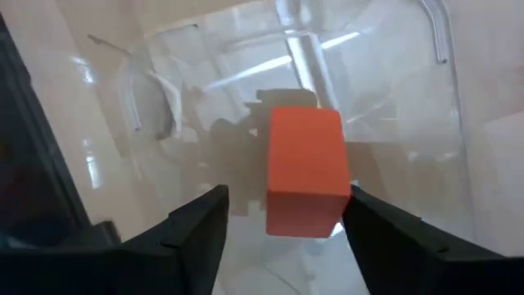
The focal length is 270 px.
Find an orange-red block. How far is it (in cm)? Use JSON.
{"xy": [308, 176], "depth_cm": 9.2}
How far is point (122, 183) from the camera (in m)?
0.16
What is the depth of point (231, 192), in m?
0.14
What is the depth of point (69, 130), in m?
0.17
